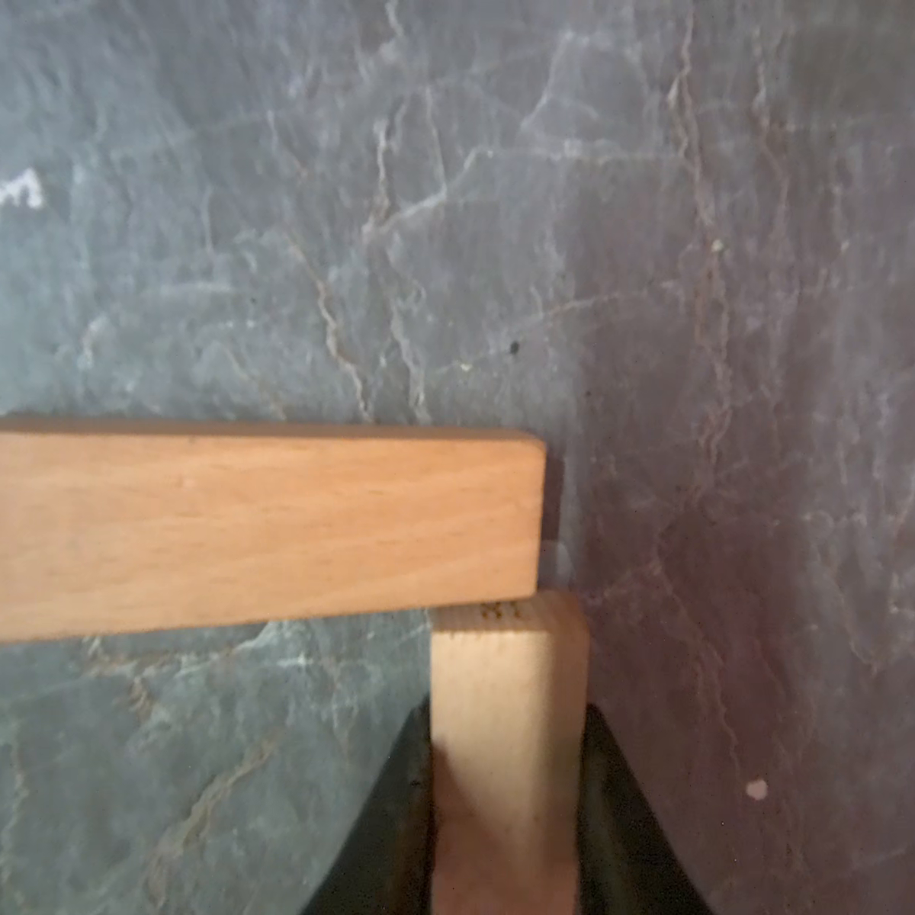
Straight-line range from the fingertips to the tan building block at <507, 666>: 0.9 in.
